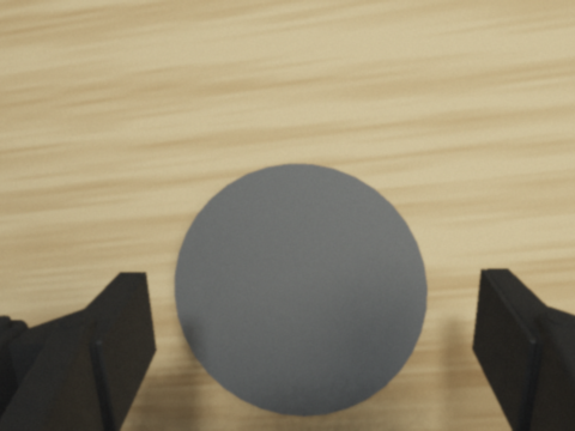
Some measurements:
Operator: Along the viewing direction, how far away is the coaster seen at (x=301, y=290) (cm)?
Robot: 18.7 cm
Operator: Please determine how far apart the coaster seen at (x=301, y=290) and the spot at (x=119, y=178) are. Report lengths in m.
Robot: 0.079 m
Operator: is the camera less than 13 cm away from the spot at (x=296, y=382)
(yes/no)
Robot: no
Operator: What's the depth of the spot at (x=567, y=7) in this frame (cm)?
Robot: 17.3 cm
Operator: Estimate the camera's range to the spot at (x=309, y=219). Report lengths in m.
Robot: 0.185 m
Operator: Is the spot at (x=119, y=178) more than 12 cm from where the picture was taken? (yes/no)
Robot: yes
